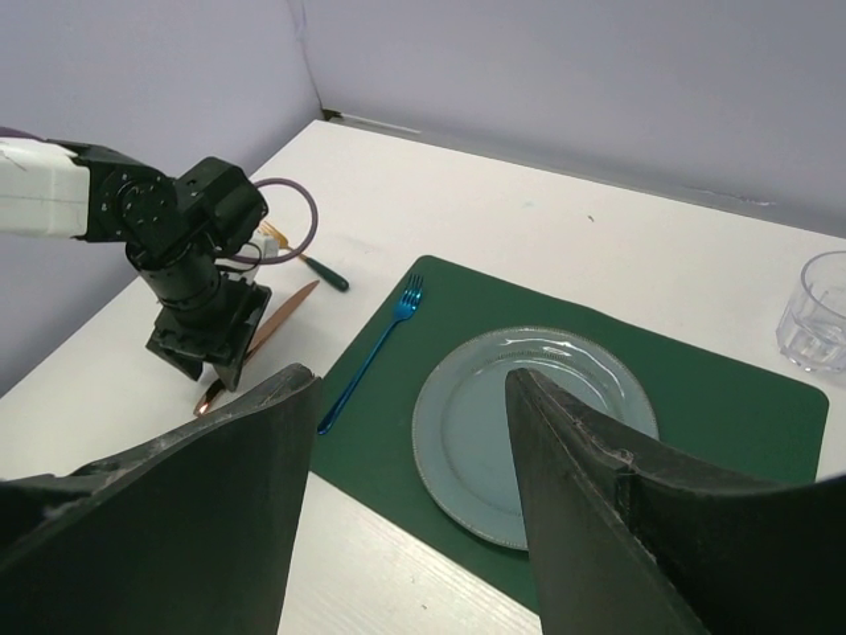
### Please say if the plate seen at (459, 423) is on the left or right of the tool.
right

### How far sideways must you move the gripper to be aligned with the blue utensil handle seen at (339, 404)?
83 millimetres left

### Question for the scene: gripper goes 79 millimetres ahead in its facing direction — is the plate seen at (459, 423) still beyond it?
yes

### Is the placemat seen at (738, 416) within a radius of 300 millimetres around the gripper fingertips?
no

